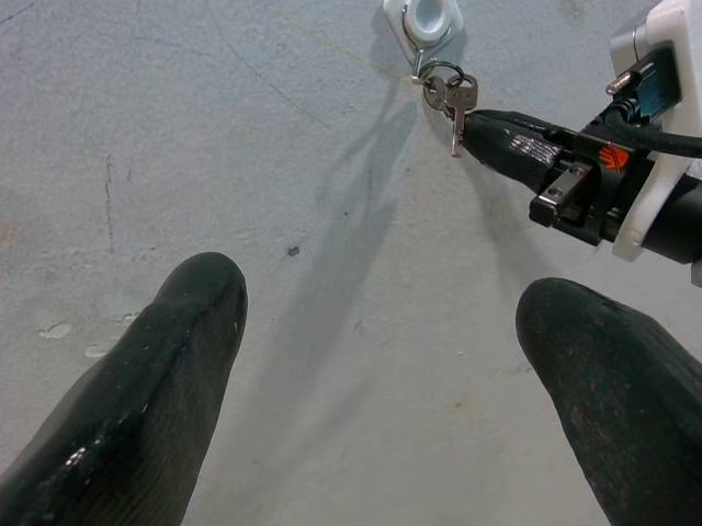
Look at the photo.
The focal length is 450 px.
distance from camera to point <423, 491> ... 43.0 cm
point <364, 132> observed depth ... 26.8 cm
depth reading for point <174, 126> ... 23.2 cm
